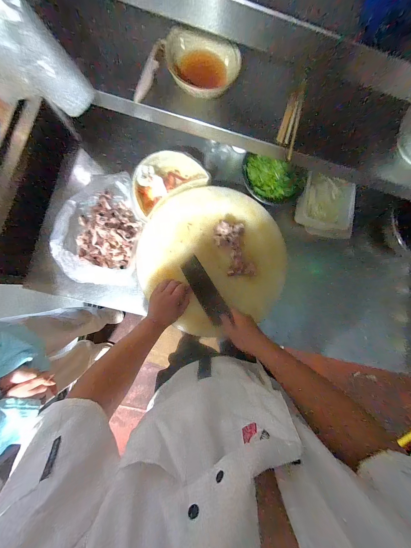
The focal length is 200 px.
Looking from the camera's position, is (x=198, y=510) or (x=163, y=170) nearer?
(x=198, y=510)

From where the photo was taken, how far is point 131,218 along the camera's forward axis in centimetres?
65.2

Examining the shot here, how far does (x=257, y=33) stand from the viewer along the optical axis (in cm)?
40.6

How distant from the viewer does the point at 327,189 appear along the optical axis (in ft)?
2.139

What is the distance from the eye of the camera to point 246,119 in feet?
1.680

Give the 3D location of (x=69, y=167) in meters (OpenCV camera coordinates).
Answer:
(-0.447, -0.350, 0.648)

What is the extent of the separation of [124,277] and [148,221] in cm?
19.7

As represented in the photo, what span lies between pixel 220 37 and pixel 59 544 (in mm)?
793

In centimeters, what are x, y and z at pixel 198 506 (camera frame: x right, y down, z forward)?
(-0.7, 22.0, 18.6)

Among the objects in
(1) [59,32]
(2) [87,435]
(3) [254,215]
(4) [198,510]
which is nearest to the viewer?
(4) [198,510]

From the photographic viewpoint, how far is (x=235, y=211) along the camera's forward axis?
0.626m

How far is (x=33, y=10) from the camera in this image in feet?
1.104

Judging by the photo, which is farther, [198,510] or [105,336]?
[105,336]

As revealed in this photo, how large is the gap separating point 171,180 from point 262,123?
0.315 meters

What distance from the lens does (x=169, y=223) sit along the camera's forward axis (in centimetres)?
61.3

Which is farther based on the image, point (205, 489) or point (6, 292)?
point (6, 292)

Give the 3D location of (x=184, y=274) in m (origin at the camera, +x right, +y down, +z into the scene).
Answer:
(-0.064, 0.000, 0.607)

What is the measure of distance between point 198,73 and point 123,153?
0.342 metres

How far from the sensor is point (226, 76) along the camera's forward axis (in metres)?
0.451

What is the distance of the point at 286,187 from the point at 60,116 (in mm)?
720

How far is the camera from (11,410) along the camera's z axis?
474 millimetres

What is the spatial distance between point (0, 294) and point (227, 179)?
4.213 ft

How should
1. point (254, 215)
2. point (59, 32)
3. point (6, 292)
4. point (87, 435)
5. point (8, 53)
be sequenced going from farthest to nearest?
point (6, 292) → point (254, 215) → point (59, 32) → point (8, 53) → point (87, 435)
